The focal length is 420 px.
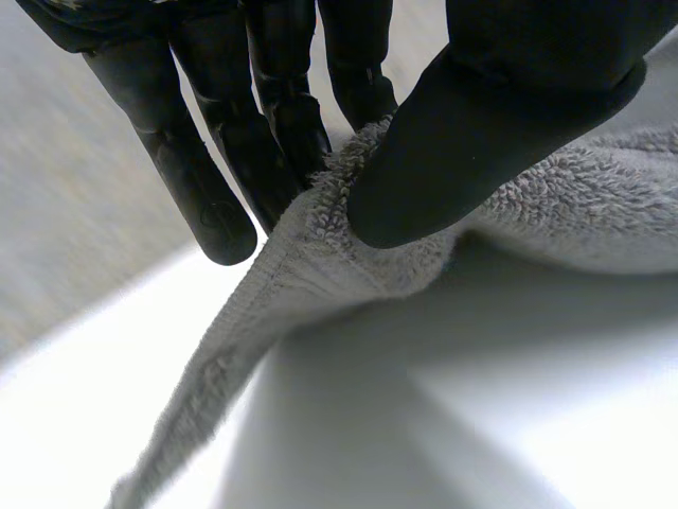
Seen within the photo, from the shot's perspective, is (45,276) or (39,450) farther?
(45,276)

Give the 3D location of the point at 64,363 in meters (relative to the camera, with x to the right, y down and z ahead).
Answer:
(-0.351, 0.134, 0.524)

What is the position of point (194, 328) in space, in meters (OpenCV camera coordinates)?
(-0.152, 0.073, 0.433)

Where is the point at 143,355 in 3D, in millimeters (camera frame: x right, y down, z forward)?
(-200, 100, 422)

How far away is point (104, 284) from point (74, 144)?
18.6cm

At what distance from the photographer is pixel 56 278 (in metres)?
0.54

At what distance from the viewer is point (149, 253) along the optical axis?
22.98 inches

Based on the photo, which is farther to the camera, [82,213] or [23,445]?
[82,213]

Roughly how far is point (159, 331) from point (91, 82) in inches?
12.82

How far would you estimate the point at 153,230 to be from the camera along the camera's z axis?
1.900 ft

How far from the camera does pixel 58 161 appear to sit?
518mm

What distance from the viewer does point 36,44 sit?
1.598 feet

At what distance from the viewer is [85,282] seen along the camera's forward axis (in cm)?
55.8

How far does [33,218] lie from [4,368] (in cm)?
20.1

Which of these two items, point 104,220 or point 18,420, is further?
point 104,220

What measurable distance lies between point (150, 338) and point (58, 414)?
106 mm

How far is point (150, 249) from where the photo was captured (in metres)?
0.58

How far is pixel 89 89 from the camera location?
0.52m

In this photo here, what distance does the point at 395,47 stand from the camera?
67.4 centimetres

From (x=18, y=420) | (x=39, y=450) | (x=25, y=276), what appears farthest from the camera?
(x=25, y=276)

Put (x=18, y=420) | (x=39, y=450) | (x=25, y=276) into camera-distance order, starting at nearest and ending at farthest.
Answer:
(x=39, y=450), (x=18, y=420), (x=25, y=276)

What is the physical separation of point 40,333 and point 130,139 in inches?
11.20

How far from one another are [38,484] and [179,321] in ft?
0.64
